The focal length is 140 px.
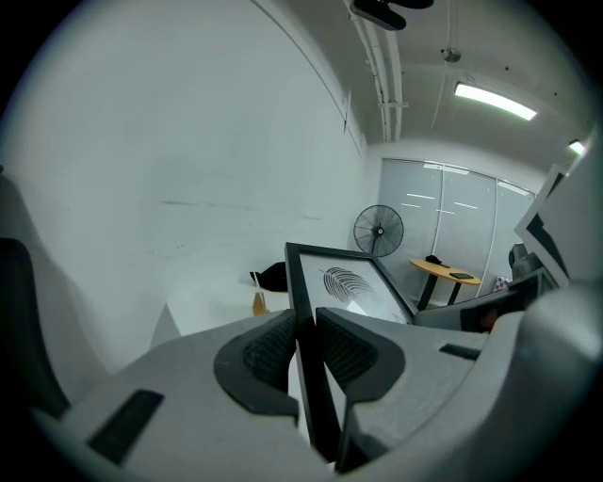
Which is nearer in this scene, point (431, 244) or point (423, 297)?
point (423, 297)

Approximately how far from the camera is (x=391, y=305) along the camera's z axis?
135mm

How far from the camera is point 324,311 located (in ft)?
0.314

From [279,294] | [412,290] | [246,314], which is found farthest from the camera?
[412,290]

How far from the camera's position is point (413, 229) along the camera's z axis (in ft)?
6.775

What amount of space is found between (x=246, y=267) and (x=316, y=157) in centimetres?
83.0

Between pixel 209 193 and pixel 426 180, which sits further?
pixel 426 180

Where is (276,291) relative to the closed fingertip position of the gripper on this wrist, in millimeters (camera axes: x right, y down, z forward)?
(-112, 160, 447)

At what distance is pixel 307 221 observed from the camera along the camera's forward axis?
0.985 metres

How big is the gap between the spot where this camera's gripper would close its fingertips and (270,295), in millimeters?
463

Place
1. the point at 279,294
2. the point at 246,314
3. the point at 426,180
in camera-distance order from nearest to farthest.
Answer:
the point at 246,314
the point at 279,294
the point at 426,180

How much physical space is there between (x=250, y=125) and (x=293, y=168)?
1.082 feet

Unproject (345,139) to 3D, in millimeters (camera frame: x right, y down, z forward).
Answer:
(456, -1048, 1291)

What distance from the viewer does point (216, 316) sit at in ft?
1.142

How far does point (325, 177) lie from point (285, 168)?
1.604ft

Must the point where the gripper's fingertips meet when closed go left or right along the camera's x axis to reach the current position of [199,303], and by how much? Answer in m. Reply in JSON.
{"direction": "left", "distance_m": 0.337}

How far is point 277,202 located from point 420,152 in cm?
277.8

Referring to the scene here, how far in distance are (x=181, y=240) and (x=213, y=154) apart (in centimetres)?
29.4

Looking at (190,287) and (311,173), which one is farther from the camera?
(311,173)

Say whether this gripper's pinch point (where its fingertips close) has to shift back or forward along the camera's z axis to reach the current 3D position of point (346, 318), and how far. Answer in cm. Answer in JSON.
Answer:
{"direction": "back", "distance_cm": 2.9}

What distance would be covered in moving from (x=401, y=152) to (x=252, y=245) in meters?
2.885

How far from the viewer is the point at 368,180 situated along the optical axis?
234.6 cm

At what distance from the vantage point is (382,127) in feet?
5.695

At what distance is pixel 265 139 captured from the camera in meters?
0.539

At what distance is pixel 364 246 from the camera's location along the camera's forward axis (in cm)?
224.3

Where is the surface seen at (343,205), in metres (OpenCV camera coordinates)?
(0.477, -0.386, 1.586)

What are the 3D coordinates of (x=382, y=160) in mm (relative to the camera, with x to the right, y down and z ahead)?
(1452, -1431, 2201)
